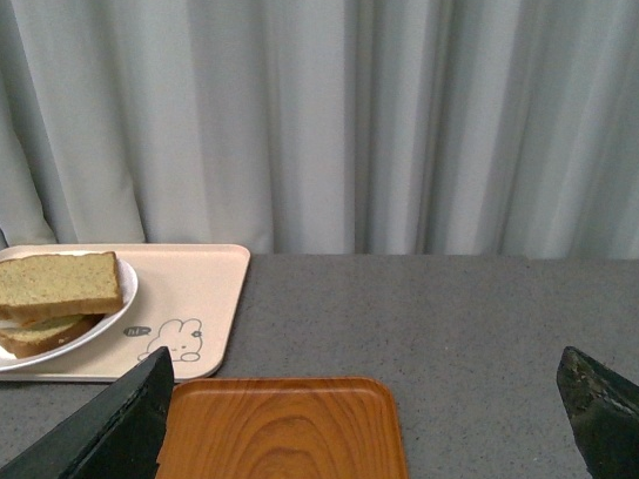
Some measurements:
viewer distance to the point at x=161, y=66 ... 56.9 cm.
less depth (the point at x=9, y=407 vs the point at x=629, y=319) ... The point at x=9, y=407.
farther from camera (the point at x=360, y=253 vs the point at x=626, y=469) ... The point at x=360, y=253.
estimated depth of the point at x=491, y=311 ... 57.5 cm.
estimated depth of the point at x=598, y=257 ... 71.3 cm.
